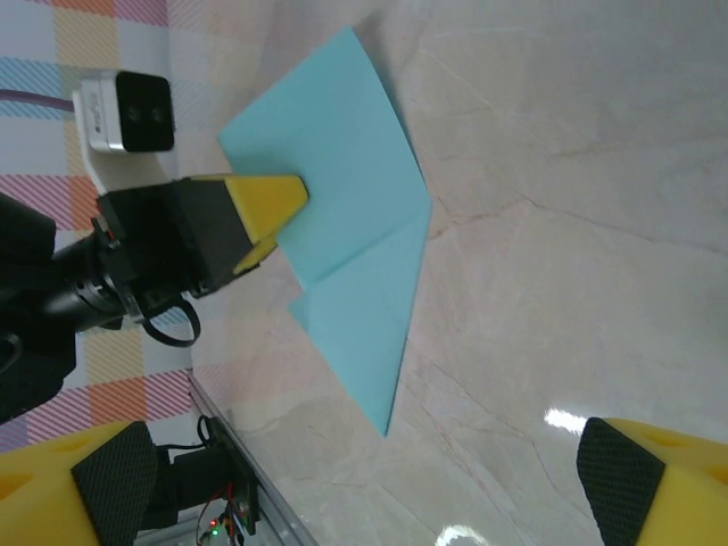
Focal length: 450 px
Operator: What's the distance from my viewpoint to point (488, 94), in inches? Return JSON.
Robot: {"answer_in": 6.4}
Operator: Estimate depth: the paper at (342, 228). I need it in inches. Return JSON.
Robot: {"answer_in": 9.2}
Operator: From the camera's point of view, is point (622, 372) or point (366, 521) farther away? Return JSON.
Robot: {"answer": "point (366, 521)"}
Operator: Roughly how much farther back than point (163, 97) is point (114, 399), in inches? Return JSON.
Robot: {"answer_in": 20.2}
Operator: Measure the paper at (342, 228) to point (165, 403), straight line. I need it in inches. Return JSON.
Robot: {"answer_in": 28.6}
